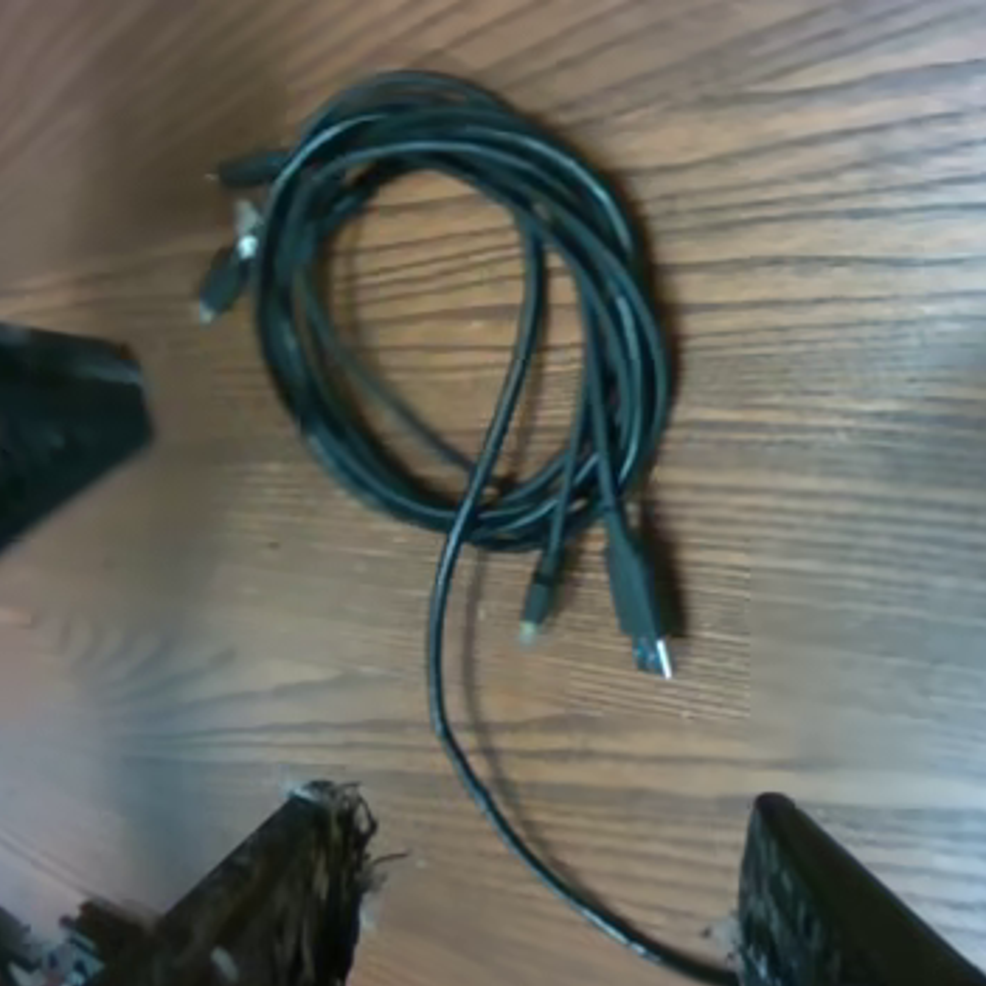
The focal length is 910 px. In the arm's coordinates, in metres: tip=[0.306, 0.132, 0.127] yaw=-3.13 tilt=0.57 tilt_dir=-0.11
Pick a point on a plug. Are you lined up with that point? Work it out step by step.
Plug: pixel (641, 608)
Spot straight below the gripper: (898, 475)
Offset right in the picture ~ -0.055 m
Offset up in the picture ~ -0.042 m
Picture right, in the arm's axes = (cos(yaw), sin(yaw)) = (cos(-3.13), sin(-3.13)) = (-1.000, -0.012)
Picture up, in the arm's axes = (-sin(yaw), cos(yaw)) = (0.012, -1.000)
Move = offset right * picture right + offset up * picture up = -0.055 * (-1.000, -0.012) + (-0.042) * (0.012, -1.000) = (0.054, 0.043) m
New position = tip + move = (0.306, 0.132) + (0.054, 0.043) = (0.360, 0.175) m
Distance to move = sqrt(0.054**2 + 0.043**2) = 0.069 m
Lined up (within 0.02 m)? 0.069 >= 0.02, so no
